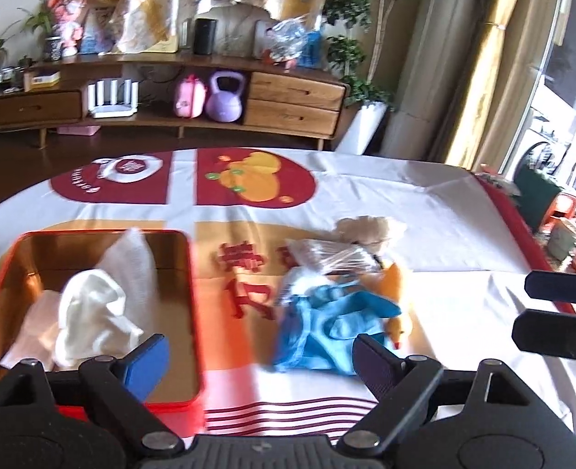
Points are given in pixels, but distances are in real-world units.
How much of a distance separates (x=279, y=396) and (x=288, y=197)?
0.349m

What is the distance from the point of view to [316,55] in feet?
6.086

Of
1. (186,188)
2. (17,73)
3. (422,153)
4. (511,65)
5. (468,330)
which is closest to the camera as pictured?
(468,330)

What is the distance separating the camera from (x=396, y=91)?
1934 mm

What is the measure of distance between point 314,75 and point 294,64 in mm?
129

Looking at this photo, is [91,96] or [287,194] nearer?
[287,194]

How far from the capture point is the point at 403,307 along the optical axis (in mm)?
360

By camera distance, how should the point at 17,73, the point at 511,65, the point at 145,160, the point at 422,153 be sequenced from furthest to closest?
the point at 422,153
the point at 511,65
the point at 17,73
the point at 145,160

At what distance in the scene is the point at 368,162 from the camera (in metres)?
0.768

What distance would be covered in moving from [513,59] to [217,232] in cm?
196.5

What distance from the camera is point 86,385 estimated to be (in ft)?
0.250

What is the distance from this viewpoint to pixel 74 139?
5.296 feet

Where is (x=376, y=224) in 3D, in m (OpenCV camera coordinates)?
(0.114, -0.014, 0.436)

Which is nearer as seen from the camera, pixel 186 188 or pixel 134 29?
pixel 186 188

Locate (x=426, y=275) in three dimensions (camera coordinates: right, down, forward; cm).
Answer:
(19.9, 5.5, 46.1)

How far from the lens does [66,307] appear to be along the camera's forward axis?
240mm

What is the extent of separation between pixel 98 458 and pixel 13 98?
6.428 ft

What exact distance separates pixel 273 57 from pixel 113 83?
0.859 meters

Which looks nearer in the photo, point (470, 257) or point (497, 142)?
point (470, 257)

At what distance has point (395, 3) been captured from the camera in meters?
1.610

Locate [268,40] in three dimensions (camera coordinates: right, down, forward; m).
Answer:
(-0.091, -1.072, 1.681)

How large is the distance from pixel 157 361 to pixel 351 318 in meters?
0.251

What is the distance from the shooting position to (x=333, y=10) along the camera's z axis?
1.574 metres
